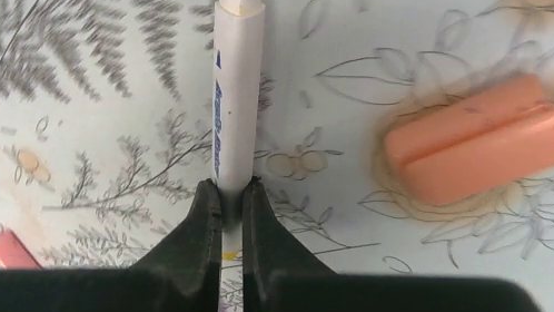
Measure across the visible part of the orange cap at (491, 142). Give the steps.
Actual size ≈ 2.3 cm
Opposite edges: (473, 93), (507, 184)
Apparent size = √((507 - 473)² + (184 - 93)²) = 97 px
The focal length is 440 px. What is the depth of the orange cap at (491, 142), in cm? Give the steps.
Depth = focal length × actual size / apparent size = 440 × 2.3 / 97 = 10.4 cm
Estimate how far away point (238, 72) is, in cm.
11.8
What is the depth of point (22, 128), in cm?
16.8
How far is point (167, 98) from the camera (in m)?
0.142
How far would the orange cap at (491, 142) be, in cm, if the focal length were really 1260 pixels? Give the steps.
Depth = focal length × actual size / apparent size = 1260 × 2.3 / 97 = 29.9 cm
